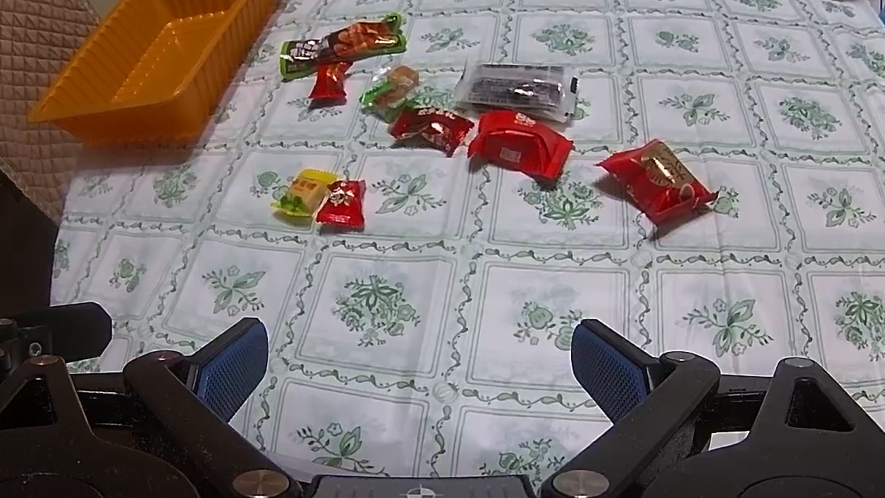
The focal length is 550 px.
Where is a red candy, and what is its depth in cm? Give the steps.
Position in the image: (342, 209)
Edges: (339, 227), (341, 180)
Size in the image = sqrt((341 - 339)^2 + (227 - 180)^2) = 47 px
Actual size: about 3.1 cm
Distance = focal length * actual size / size in the image = 550 * 3.1 / 47 = 36.3 cm
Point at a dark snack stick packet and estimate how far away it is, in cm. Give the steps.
Position in the image: (366, 38)
Edges: (279, 61), (400, 31)
Size in the image = sqrt((400 - 279)^2 + (61 - 31)^2) = 125 px
Actual size: about 11.2 cm
Distance = focal length * actual size / size in the image = 550 * 11.2 / 125 = 49.3 cm
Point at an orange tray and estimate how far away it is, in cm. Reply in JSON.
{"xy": [151, 74], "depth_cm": 55.0}
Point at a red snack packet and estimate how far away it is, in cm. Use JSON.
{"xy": [654, 176], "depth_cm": 30.5}
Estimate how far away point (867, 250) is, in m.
0.261
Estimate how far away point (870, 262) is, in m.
0.256
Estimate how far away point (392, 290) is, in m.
0.321
